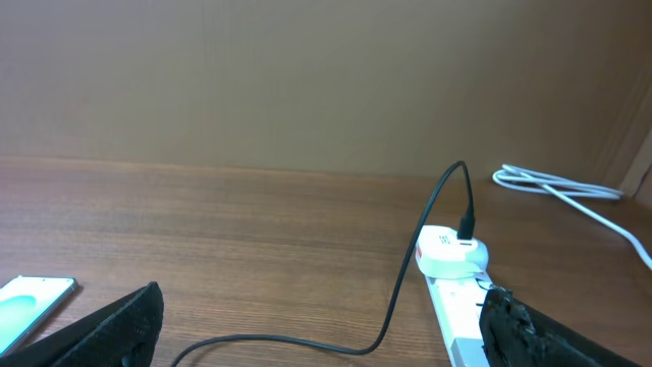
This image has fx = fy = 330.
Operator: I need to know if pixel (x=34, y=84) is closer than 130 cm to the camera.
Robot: Yes
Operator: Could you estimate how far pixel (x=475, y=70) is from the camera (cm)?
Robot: 54.9 cm
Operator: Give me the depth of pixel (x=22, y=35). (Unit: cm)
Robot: 55.0 cm
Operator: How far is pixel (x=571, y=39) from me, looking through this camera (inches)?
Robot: 20.6 in
